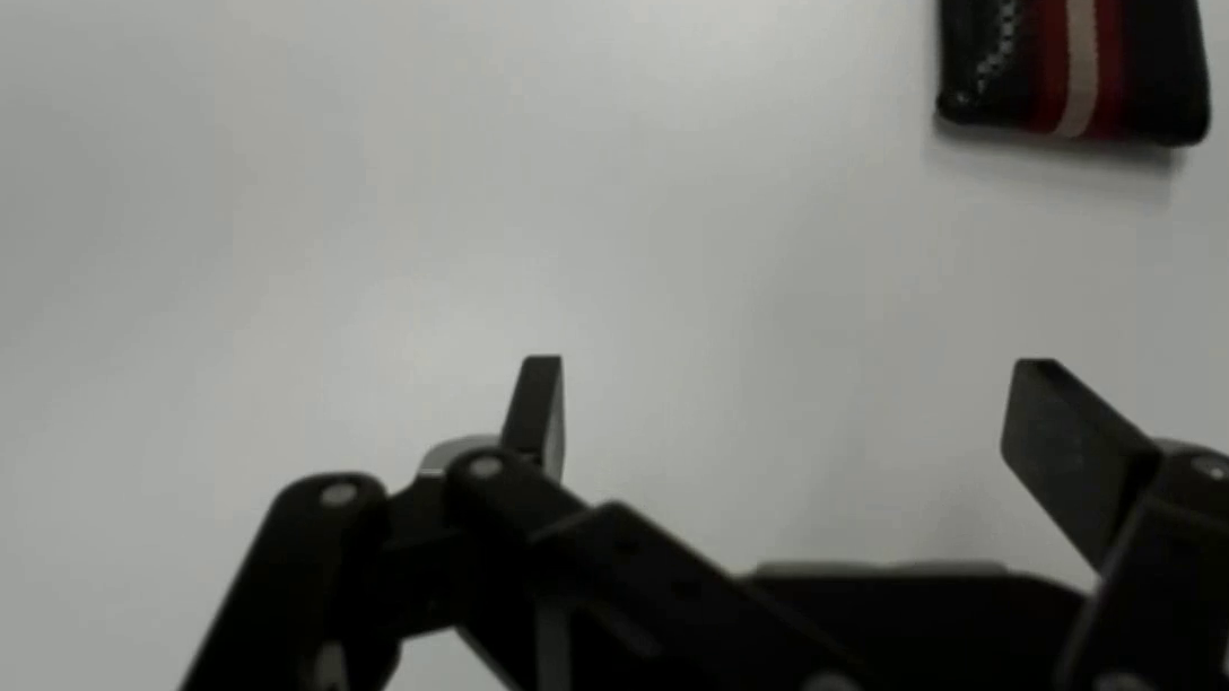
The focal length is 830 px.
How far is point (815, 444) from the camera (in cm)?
26.5
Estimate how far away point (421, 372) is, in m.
0.264
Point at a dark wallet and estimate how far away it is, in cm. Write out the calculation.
Location: (1074, 60)
Edges: (941, 10), (1198, 12)
Apparent size = √((1198 − 941)² + (12 − 10)²) = 257 px
Real size ≈ 8.7 cm
Distance from the camera = focal length × real size ÷ apparent size = 830 × 8.7 ÷ 257 = 28.1 cm
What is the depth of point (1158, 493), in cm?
10.6
